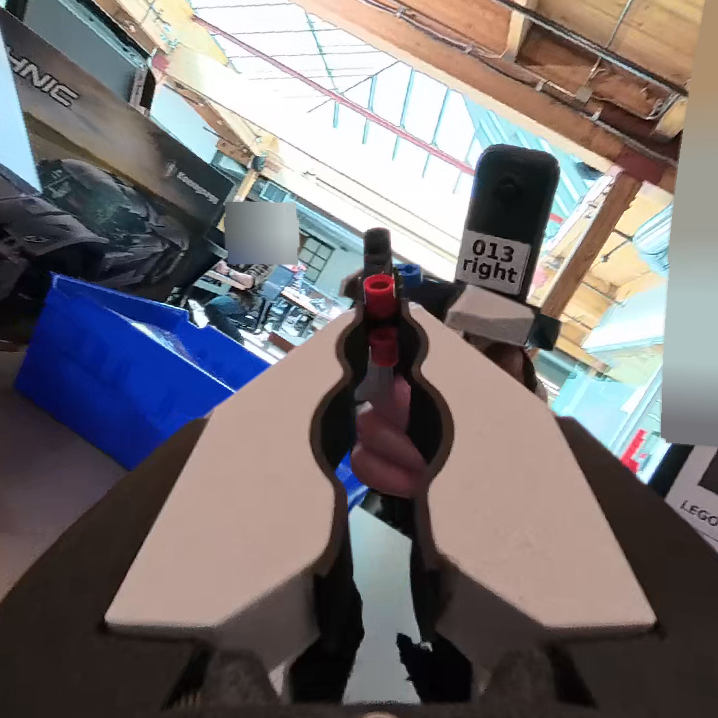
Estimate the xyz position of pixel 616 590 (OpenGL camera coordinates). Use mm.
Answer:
(31, -28, -65)

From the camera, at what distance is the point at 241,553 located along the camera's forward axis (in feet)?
0.235

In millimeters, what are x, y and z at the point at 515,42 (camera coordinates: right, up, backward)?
(1121, 2219, -3880)

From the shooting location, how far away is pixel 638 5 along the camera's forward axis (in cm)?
337.1

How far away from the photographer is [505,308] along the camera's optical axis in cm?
20.3

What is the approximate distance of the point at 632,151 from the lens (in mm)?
4031

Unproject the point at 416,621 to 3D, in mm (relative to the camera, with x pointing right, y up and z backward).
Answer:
(51, -226, -466)

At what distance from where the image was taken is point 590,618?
62 mm

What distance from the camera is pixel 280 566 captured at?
0.070m

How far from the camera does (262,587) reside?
6.7cm

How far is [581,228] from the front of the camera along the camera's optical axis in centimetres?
461.6

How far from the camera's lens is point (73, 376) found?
1.489 ft
